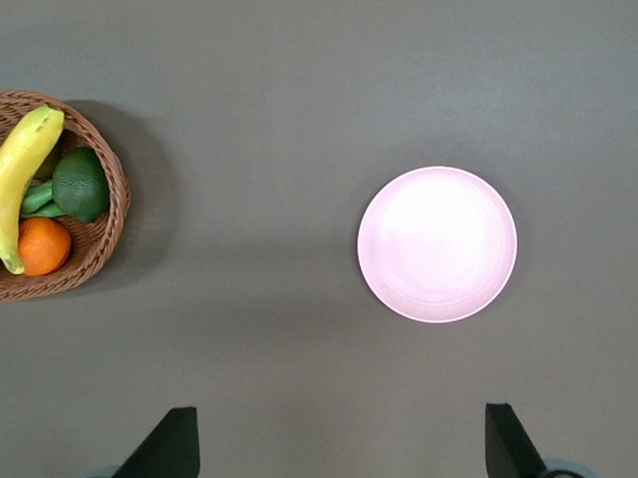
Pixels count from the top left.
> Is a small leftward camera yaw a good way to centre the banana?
yes
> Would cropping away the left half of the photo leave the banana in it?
no
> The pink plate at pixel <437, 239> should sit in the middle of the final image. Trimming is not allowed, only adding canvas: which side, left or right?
right
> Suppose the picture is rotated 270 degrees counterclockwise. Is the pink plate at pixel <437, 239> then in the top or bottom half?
bottom
